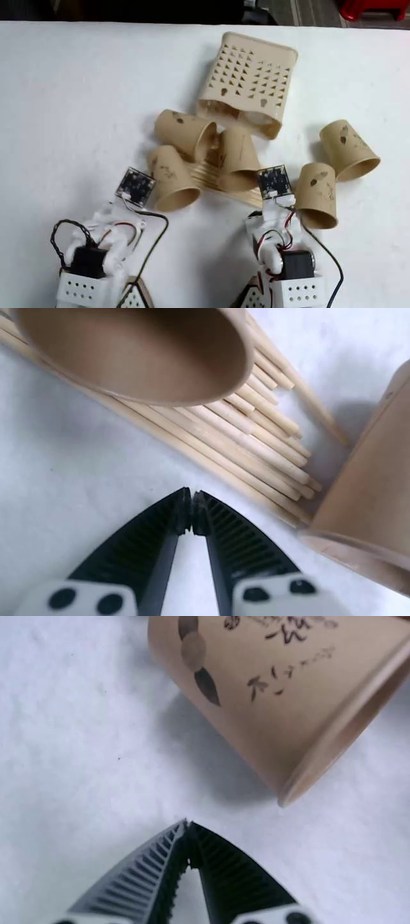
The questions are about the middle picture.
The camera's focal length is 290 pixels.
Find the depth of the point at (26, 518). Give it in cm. 13.7
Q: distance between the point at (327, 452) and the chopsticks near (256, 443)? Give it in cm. 3.7
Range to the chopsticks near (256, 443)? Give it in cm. 14.2
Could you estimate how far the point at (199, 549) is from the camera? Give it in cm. 14.0
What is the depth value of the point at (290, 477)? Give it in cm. 14.2
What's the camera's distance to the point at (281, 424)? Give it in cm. 14.3
